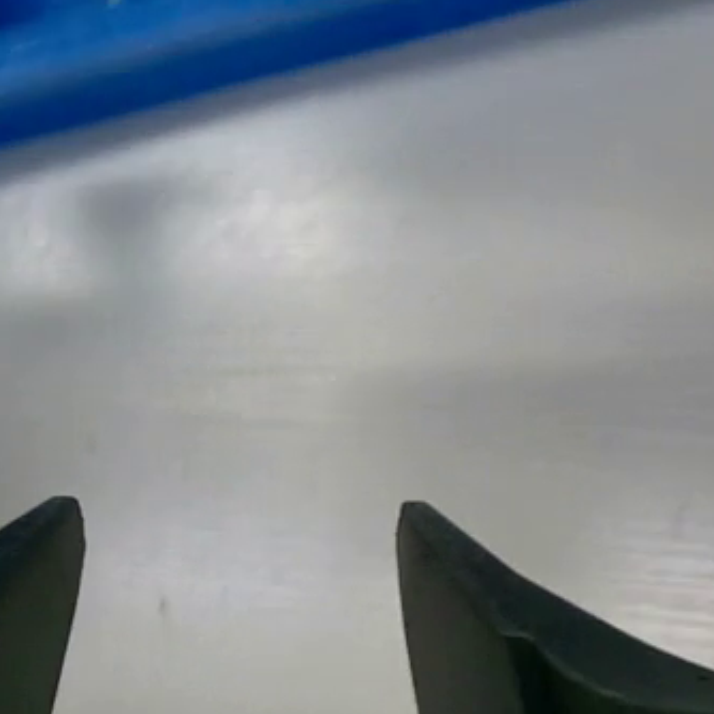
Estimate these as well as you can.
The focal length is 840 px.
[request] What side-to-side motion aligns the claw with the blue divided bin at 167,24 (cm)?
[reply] left 1.5 centimeters
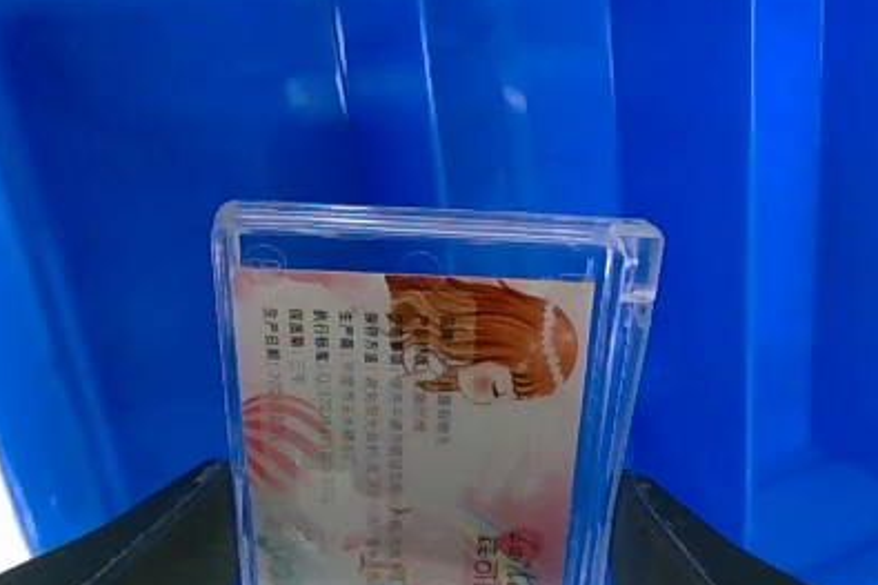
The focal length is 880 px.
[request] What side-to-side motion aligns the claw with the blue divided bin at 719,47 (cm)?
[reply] right 6.9 centimeters
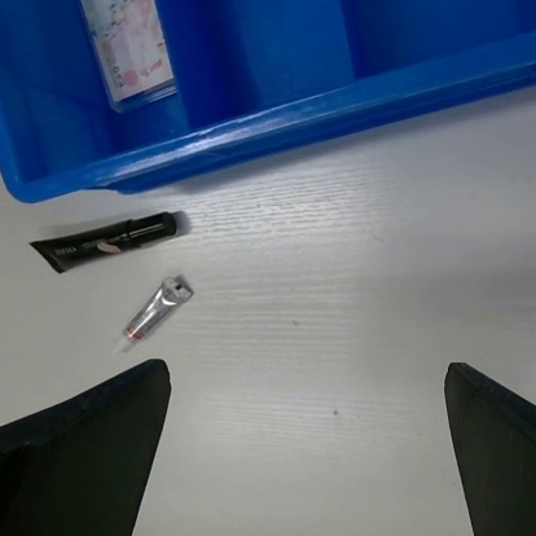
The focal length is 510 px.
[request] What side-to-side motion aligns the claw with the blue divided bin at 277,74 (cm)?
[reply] left 2.2 centimeters
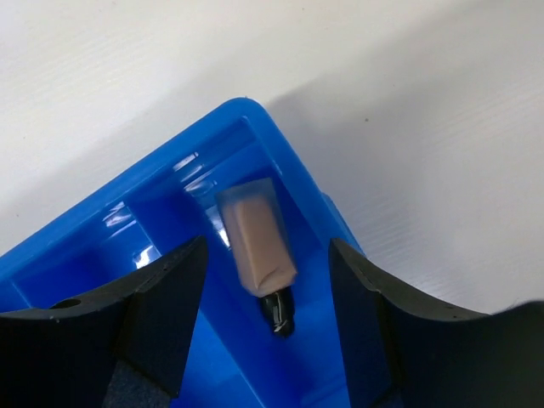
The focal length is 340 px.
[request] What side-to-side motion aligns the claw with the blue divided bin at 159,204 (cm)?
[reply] left 7.3 centimeters
